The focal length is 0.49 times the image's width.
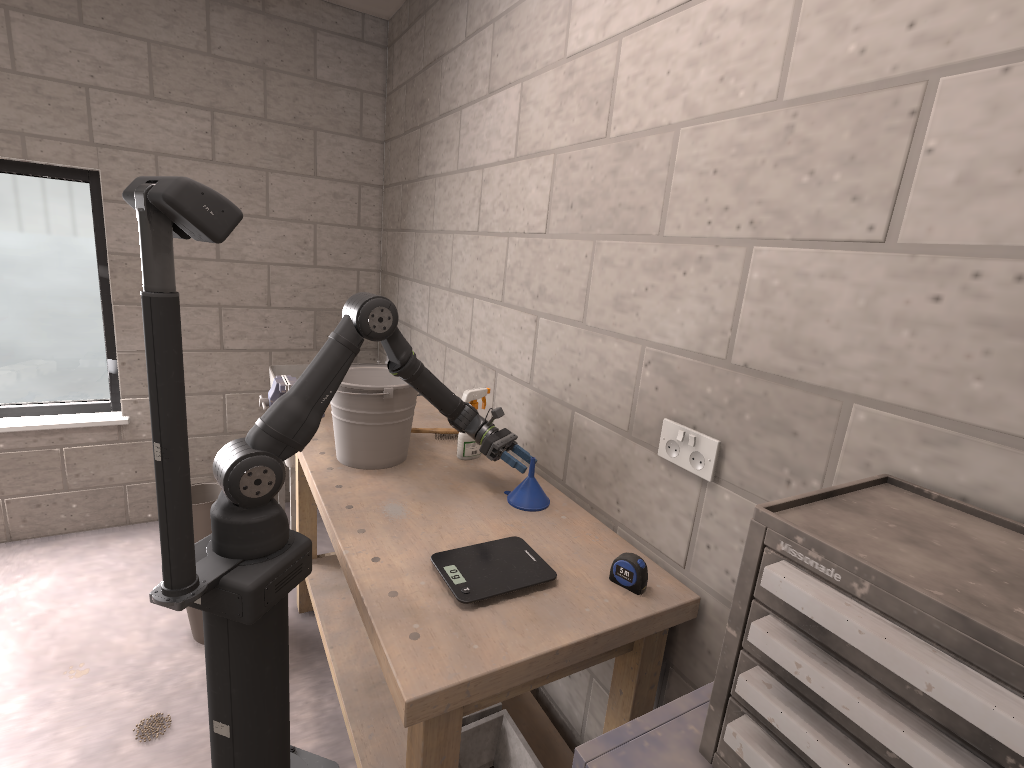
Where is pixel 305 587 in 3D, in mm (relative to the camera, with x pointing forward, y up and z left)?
(2132, -832, 844)

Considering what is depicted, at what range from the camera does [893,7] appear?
0.728 m

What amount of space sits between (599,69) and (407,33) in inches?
62.78

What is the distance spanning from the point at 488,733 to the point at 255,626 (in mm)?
661

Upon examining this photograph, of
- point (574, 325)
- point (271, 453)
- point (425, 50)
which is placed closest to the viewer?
point (271, 453)

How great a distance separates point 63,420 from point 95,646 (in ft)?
3.586

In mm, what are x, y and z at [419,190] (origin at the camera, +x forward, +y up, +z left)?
(2366, 878, 420)

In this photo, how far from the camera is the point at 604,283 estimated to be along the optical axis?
50.51 inches

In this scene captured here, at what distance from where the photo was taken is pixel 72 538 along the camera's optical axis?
8.215 ft

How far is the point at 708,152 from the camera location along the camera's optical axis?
100.4cm

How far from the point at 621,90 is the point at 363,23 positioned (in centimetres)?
204.2

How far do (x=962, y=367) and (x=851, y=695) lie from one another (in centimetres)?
45.4

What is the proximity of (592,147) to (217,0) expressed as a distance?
2.110 meters

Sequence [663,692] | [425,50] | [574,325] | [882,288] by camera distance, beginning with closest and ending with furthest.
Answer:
1. [882,288]
2. [663,692]
3. [574,325]
4. [425,50]

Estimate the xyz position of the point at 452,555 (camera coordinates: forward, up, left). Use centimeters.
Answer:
(108.6, -35.7, 12.4)

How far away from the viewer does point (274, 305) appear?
272.4cm

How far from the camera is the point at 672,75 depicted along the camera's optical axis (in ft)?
3.520

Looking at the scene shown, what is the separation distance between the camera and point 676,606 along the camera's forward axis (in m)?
1.023

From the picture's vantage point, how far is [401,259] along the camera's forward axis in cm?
262.5

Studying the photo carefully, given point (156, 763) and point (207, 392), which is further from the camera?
point (207, 392)

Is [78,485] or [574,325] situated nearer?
[574,325]

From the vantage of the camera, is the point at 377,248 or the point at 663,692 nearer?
the point at 663,692

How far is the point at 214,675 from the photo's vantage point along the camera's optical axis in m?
1.116
